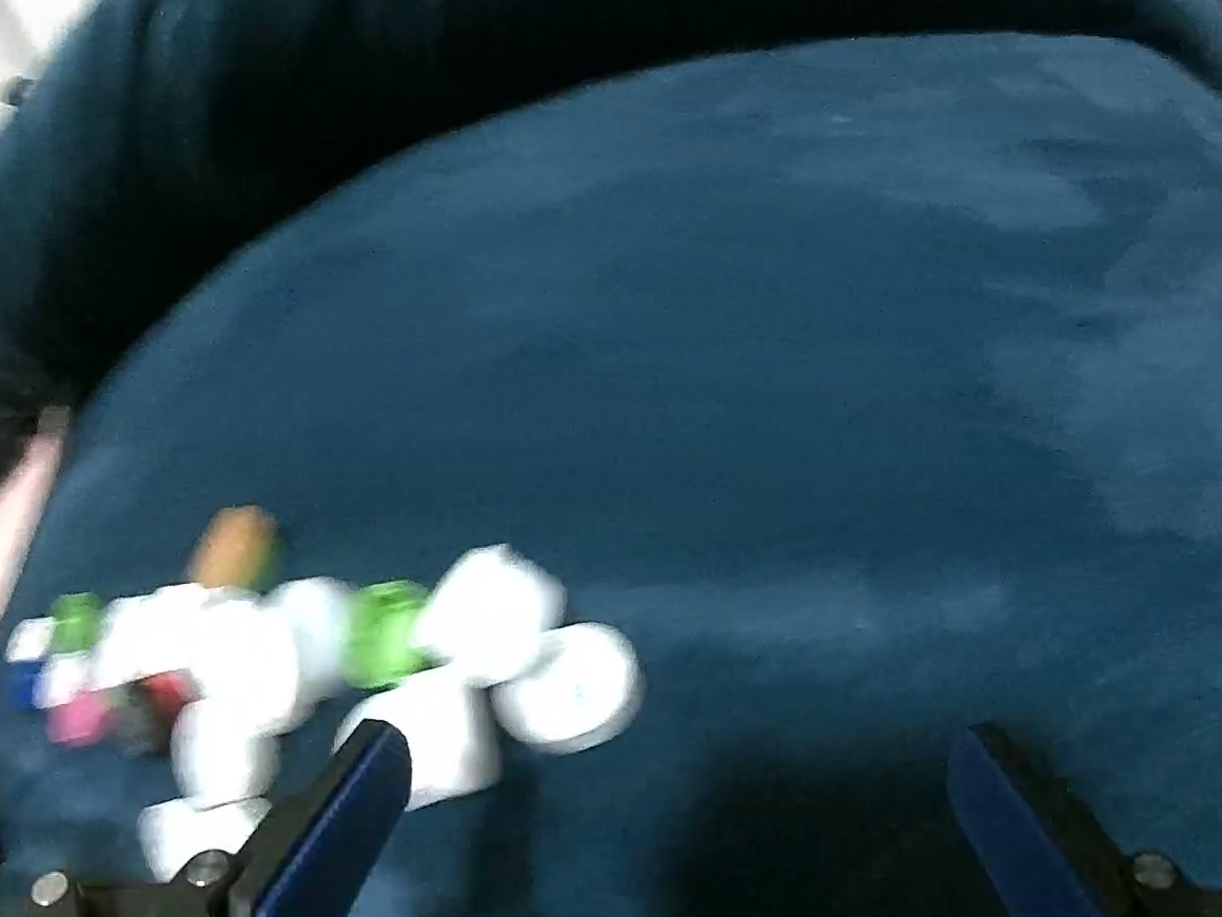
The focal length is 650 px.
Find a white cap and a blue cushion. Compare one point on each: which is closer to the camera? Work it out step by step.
White cap: pixel (583, 690), depth ≈ 14.7 cm
Blue cushion: pixel (922, 386), depth ≈ 18.5 cm
Depths: 14.7 < 18.5
Closer: white cap
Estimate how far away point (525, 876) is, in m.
0.139
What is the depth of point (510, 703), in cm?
15.0
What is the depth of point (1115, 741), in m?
0.120
